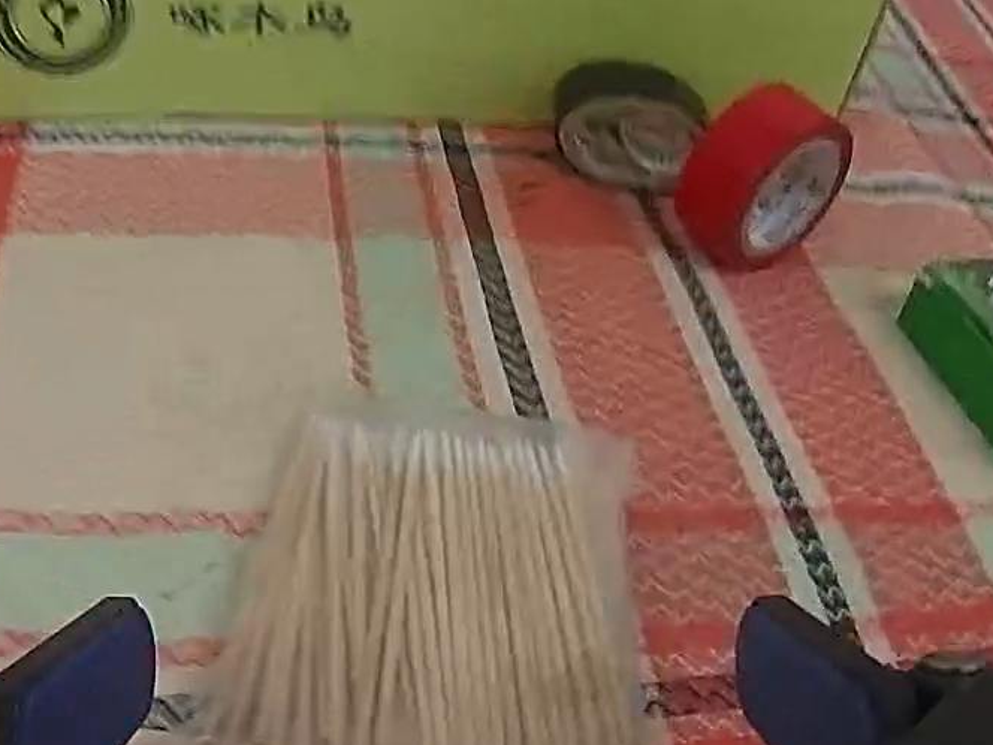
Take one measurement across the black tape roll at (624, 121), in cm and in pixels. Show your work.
Real span ~ 3.3 cm
Edges: (609, 184), (641, 64)
Span in the image = sqrt((641 - 609)**2 + (184 - 64)**2) = 124 px
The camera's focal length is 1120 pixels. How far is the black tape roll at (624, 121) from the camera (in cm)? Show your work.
Distance from the camera = focal length * real span / span in the image = 1120 * 3.3 / 124 = 29.8 cm
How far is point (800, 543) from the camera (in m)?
0.211
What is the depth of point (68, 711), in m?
0.111
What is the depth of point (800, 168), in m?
0.261
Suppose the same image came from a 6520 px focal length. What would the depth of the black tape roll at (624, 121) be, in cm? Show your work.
Distance from the camera = focal length * real span / span in the image = 6520 * 3.3 / 124 = 173.5 cm
